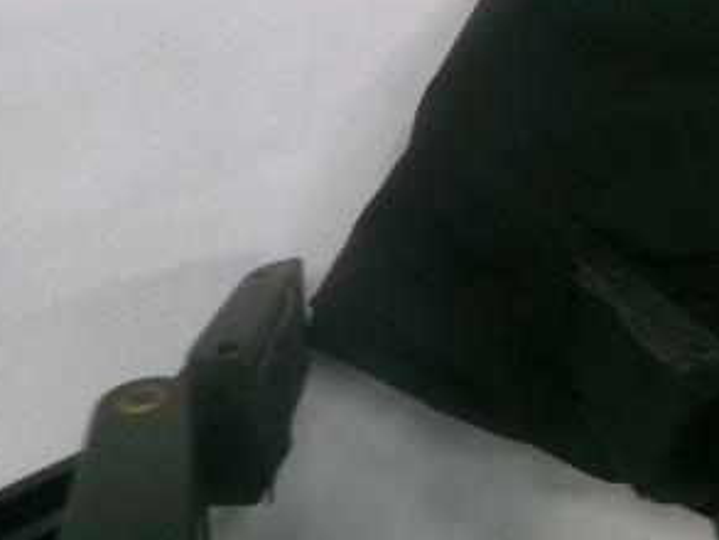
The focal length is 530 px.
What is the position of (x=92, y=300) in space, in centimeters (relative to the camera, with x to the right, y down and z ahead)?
(-4.9, 0.6, 9.9)

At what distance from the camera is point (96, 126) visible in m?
0.110

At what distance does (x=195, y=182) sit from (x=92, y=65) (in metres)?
0.034

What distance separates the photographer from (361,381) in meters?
0.093

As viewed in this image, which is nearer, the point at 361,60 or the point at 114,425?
the point at 114,425

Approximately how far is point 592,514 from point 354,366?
0.062 m

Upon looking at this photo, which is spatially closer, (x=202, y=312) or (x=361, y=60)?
(x=202, y=312)

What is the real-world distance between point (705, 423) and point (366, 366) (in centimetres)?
5.0

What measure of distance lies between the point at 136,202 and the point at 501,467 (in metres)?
0.091

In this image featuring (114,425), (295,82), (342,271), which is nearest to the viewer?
(114,425)

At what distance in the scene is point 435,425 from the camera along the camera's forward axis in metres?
0.104

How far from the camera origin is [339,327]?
0.092m

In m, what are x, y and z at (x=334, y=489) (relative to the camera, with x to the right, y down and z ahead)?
(-0.004, 0.041, 0.099)

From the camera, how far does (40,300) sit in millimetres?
97

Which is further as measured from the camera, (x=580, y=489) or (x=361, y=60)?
(x=361, y=60)

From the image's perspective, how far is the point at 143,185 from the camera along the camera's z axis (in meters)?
0.108

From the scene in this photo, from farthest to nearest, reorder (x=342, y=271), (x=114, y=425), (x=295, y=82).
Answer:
(x=295, y=82) > (x=342, y=271) > (x=114, y=425)

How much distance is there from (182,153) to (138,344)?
1.59 inches

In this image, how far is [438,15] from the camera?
0.136 metres

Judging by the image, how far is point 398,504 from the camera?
10.0 cm

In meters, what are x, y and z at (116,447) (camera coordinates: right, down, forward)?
(-0.027, 0.020, 0.061)

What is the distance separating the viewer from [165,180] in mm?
110
